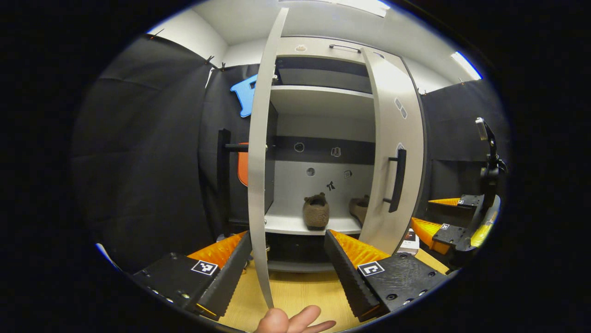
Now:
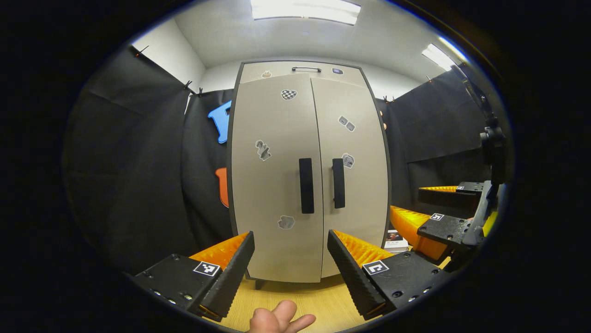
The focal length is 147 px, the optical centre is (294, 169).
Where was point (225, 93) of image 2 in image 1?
[249, 68]
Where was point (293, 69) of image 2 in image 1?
[331, 46]
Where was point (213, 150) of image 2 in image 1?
[234, 124]
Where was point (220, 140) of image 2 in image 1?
[243, 114]
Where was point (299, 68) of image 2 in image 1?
[337, 46]
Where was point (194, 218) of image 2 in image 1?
[209, 193]
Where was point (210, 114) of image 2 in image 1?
[233, 88]
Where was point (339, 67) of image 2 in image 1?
[379, 51]
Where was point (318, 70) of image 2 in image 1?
[358, 51]
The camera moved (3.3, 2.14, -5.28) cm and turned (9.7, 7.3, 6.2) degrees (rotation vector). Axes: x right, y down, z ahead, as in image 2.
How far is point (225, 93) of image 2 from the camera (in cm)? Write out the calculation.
Match in image 1: (249, 68)
Lens distortion: too large to triangulate
Depth ~ 120.8 cm
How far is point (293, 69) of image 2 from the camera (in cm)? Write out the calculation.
Match in image 1: (331, 46)
Lens distortion: too large to triangulate
Depth ~ 47.7 cm
